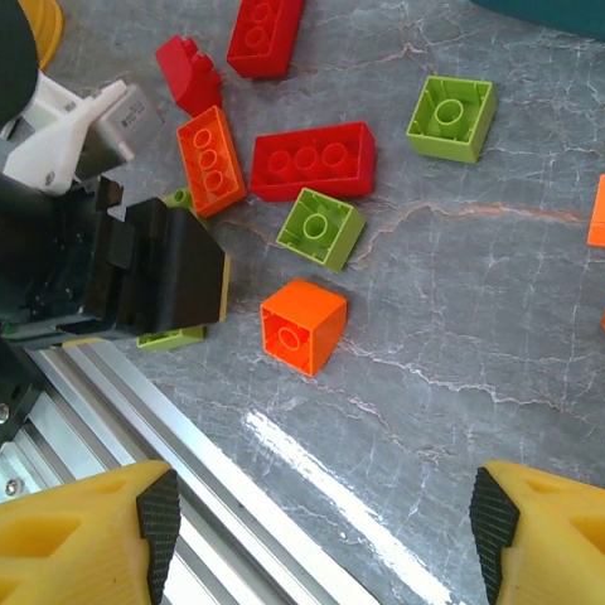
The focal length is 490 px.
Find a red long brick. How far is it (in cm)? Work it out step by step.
Position in the image: (311, 160)
Edges: (251, 165), (374, 158)
Span in the image = sqrt((374 - 251)**2 + (165 - 158)**2) = 123 px
True span ~ 6.7 cm
Depth = focal length * true span / span in the image = 490 * 6.7 / 123 = 26.7 cm
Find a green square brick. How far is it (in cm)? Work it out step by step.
Position in the image: (320, 227)
Edges: (289, 212), (354, 245)
Span in the image = sqrt((354 - 289)**2 + (245 - 212)**2) = 73 px
True span ~ 3.7 cm
Depth = focal length * true span / span in the image = 490 * 3.7 / 73 = 24.8 cm
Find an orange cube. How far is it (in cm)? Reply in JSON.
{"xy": [304, 324], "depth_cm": 22.5}
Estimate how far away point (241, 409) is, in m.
0.266
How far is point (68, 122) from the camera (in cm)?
22.4
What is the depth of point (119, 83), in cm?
24.0
